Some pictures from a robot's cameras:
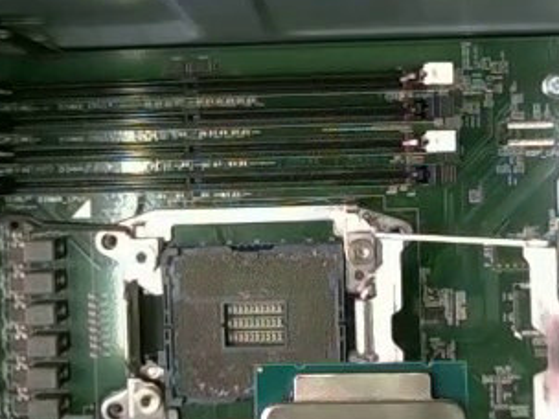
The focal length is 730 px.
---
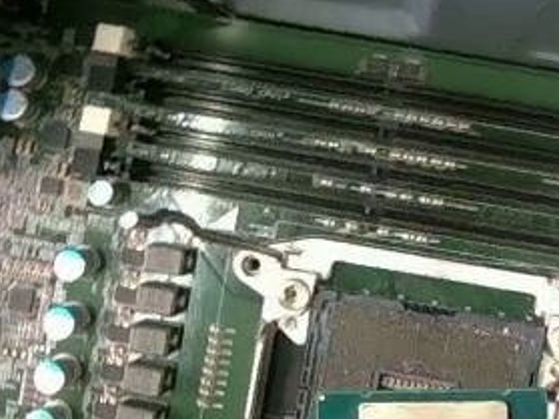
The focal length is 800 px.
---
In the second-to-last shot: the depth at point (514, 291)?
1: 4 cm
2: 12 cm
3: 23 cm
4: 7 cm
3
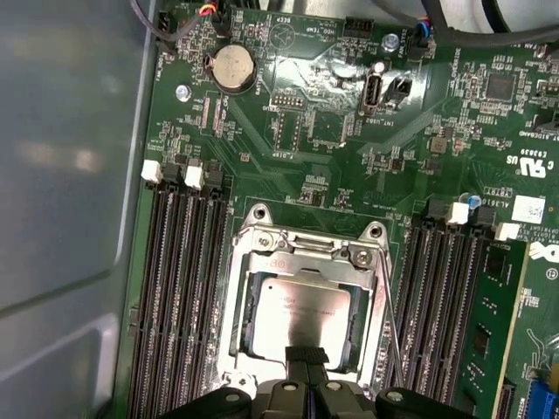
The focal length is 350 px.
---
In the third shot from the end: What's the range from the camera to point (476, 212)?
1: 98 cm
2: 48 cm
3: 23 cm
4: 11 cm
3
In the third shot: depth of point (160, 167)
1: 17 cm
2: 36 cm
1
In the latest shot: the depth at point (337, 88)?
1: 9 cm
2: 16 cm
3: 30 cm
2
